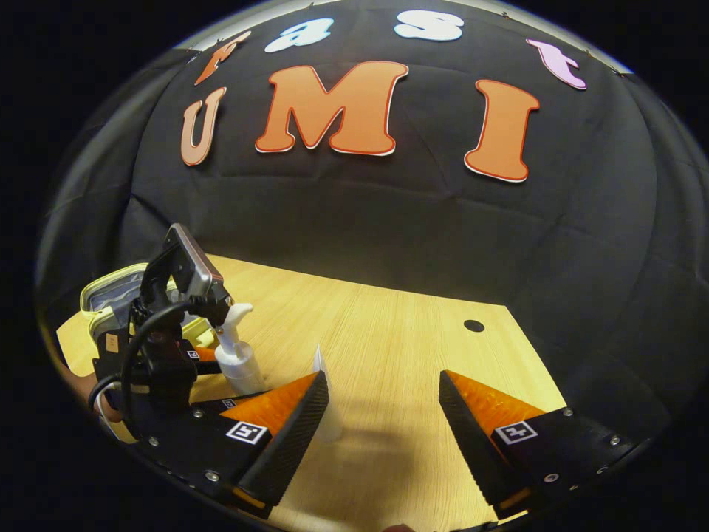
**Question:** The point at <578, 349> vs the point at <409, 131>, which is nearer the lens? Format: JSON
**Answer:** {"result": "point at <409, 131>"}

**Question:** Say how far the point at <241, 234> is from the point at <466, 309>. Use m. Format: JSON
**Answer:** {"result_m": 0.686}

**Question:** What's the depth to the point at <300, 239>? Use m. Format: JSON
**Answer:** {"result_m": 0.652}

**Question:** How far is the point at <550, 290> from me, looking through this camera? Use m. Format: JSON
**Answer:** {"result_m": 0.545}

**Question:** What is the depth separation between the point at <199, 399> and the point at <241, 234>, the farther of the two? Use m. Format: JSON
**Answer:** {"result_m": 0.451}

